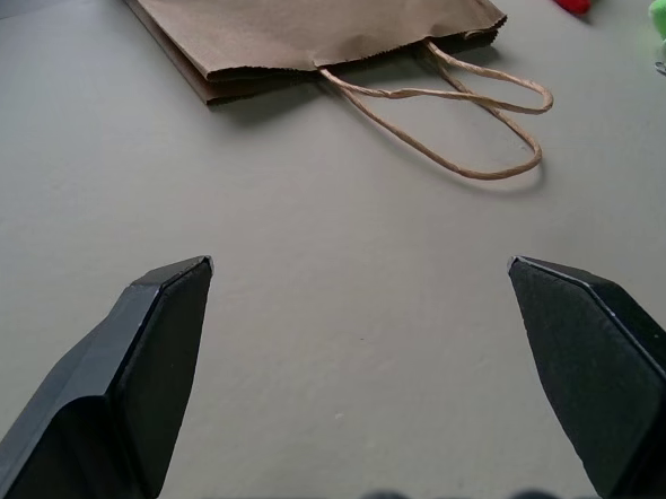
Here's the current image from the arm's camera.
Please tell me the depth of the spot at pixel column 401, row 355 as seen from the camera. The depth at the spot at pixel column 401, row 355 is 14.2 centimeters.
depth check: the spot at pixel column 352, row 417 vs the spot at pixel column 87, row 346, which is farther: Of the spot at pixel column 352, row 417 and the spot at pixel column 87, row 346, the more remote from the camera is the spot at pixel column 352, row 417.
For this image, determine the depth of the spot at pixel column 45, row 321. The depth of the spot at pixel column 45, row 321 is 12.4 centimeters.
